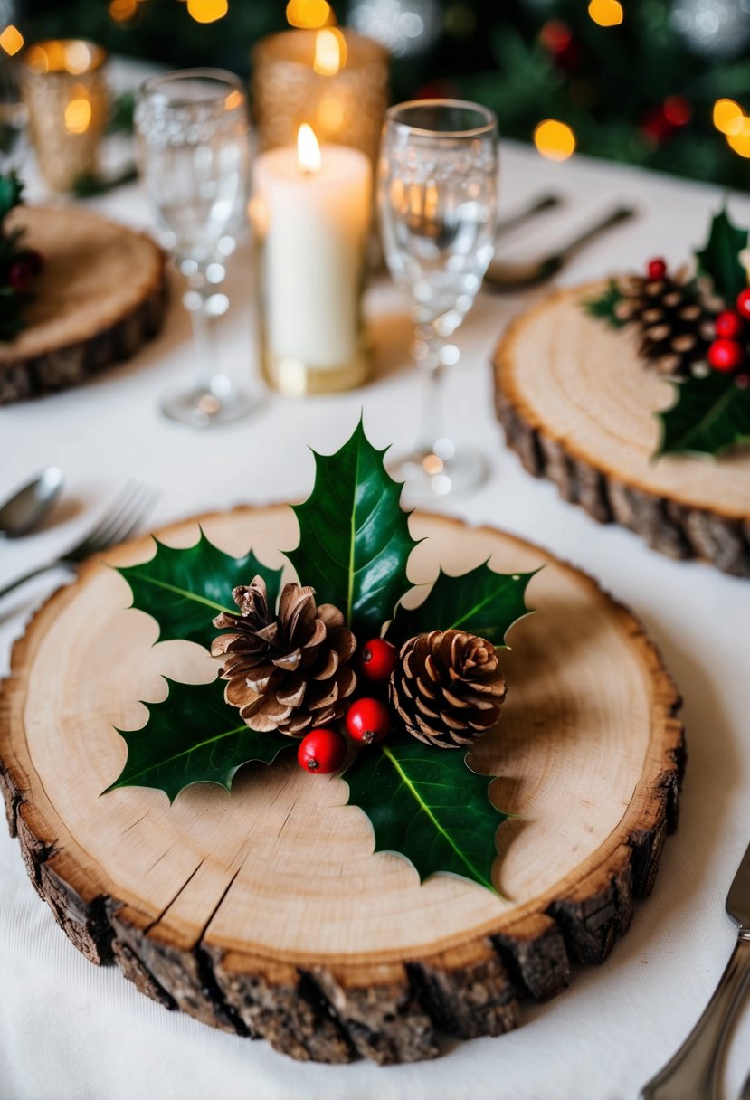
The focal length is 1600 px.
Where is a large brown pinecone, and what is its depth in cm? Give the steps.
Location: (285, 659)
Edge pixels: (250, 585), (317, 725)
Apparent size = sqrt((317 - 250)**2 + (725 - 585)**2) = 155 px
Real size ~ 5.5 cm
Distance from the camera = focal length * real size / apparent size = 1600 * 5.5 / 155 = 56.8 cm
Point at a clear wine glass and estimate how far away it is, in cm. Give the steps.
Location: (438, 260)
Edge pixels: (434, 498), (438, 99)
Apparent size = sqrt((438 - 434)**2 + (498 - 99)**2) = 399 px
Real size ~ 17.9 cm
Distance from the camera = focal length * real size / apparent size = 1600 * 17.9 / 399 = 71.8 cm
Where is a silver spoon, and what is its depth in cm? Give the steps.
Location: (549, 263)
Edge pixels: (488, 289), (634, 212)
Apparent size = sqrt((634 - 488)**2 + (289 - 212)**2) = 165 px
Real size ~ 9.5 cm
Distance from the camera = focal length * real size / apparent size = 1600 * 9.5 / 165 = 92.1 cm
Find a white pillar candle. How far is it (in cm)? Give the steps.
Location: (311, 250)
Edge pixels: (309, 128), (314, 368)
Apparent size = sqrt((314 - 309)**2 + (368 - 128)**2) = 240 px
Real size ~ 11.8 cm
Distance from the camera = focal length * real size / apparent size = 1600 * 11.8 / 240 = 78.7 cm
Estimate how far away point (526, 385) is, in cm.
75.7
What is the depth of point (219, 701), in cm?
57.4
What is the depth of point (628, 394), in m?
0.749
